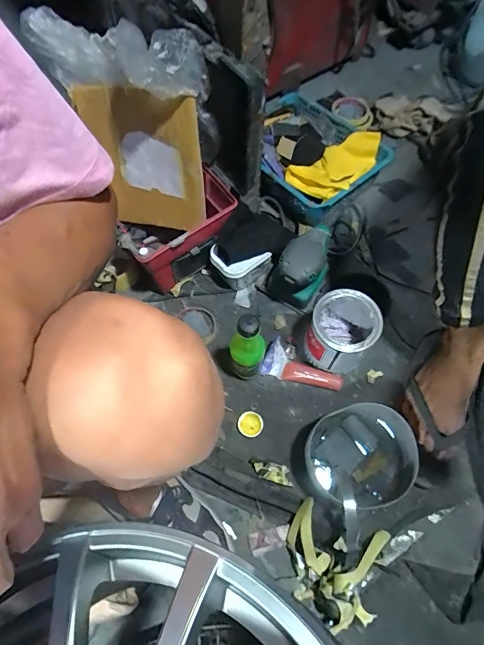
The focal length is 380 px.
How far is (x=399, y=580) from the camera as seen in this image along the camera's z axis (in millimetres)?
564

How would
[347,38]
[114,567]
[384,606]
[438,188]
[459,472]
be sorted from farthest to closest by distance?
[347,38], [438,188], [459,472], [384,606], [114,567]

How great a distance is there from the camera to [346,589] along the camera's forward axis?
49.8 cm

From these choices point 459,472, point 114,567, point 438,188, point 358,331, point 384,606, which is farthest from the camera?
point 438,188

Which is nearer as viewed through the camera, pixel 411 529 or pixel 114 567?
pixel 114 567

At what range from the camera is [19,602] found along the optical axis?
1.183 ft

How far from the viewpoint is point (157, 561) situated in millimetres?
361

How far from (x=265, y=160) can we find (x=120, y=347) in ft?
2.336

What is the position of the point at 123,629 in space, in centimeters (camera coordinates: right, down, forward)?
(-17.4, 45.0, 56.8)

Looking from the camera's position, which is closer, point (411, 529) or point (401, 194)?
point (411, 529)

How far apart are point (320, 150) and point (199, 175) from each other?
0.361 m

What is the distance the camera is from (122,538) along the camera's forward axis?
34.4 cm

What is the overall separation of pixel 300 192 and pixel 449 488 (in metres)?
0.586

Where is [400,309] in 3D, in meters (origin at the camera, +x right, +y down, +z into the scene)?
(0.307, -0.025, 0.745)

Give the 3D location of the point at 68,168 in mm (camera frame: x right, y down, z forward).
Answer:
(-117, -104, 258)

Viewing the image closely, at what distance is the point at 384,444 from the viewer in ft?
2.009

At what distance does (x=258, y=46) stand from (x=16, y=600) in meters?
0.720

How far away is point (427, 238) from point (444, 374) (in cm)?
30.2

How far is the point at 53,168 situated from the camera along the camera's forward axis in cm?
25.2

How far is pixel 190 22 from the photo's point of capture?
536mm

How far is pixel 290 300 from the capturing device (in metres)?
0.724

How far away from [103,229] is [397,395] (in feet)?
1.840

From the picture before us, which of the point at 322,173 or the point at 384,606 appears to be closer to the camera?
the point at 384,606
